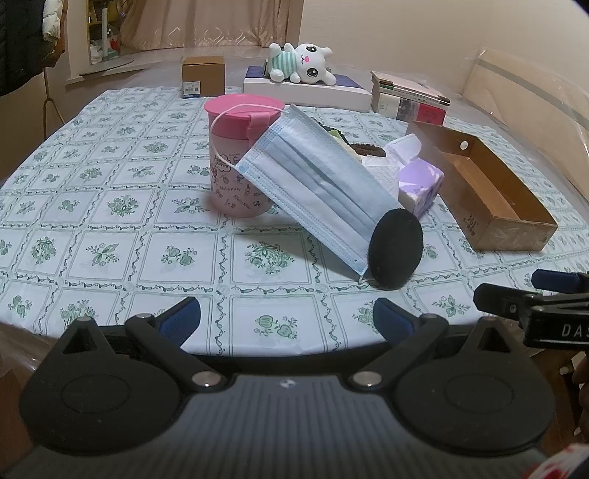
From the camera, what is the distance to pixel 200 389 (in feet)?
0.184

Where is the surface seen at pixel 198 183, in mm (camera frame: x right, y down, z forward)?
(-128, -72, 380)

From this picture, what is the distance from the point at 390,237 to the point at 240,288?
0.529 feet

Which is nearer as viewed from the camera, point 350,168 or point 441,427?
point 441,427

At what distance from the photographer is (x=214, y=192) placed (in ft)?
1.109

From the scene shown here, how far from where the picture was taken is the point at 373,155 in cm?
33.0

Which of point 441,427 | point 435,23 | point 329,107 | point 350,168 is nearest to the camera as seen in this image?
point 441,427

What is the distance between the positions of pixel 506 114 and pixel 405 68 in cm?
69.9

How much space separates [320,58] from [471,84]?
1.533m

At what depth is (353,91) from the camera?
0.666 meters

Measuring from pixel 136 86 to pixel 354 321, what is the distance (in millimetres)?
969

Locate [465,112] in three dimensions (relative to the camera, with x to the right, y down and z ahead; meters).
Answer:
(0.897, -0.609, 1.070)

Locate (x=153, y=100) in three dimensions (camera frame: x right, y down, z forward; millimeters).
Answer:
(-377, -376, 645)

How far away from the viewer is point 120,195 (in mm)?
341

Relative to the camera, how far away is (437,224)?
0.366m

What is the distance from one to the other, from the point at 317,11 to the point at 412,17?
591mm

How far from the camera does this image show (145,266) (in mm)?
266

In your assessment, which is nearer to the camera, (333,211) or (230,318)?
(230,318)

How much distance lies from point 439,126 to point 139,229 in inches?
24.87

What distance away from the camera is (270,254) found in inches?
11.84

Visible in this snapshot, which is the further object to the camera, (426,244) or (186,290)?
(426,244)

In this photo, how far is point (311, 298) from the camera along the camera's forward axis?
266 millimetres

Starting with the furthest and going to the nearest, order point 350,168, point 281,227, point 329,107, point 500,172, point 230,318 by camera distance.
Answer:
point 329,107 → point 500,172 → point 281,227 → point 350,168 → point 230,318
